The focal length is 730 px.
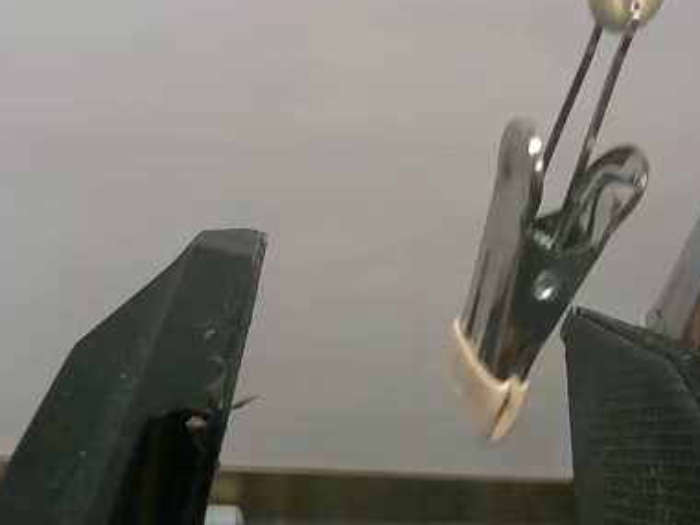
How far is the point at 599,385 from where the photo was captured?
9.2 centimetres

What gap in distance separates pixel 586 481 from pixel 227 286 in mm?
50

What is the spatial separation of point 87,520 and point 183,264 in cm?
3.2

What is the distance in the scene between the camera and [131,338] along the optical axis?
73 mm

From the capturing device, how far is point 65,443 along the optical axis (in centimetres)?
6.3

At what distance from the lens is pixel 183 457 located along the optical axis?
65 mm

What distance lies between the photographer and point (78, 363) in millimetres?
71

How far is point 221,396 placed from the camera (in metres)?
0.066

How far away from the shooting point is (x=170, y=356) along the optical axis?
68 mm

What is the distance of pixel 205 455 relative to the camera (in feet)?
0.214

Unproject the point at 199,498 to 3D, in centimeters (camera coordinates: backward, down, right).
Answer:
(-6.7, 2.2, -1.4)

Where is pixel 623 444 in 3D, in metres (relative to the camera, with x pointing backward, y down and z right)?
(-0.082, 0.021, 0.031)

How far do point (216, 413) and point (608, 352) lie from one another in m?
0.052

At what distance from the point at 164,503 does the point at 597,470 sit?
5.1 cm

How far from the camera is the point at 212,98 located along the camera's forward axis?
55.6 cm

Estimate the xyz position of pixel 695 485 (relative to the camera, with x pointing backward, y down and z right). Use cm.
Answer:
(-6.9, 2.1, 3.3)

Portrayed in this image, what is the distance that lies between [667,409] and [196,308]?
0.050m
